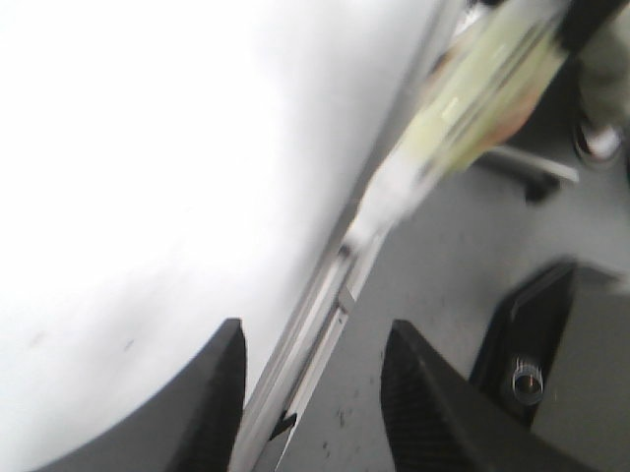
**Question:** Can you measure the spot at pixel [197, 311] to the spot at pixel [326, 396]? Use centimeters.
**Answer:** 89.2cm.

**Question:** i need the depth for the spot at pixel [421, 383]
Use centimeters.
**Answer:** 8.5cm.

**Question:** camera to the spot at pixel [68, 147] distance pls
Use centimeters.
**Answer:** 17.9cm.

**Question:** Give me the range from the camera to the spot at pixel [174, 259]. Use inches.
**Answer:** 8.2in.

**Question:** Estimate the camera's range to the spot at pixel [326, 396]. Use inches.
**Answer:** 40.8in.

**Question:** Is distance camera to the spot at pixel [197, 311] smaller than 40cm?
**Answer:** Yes.

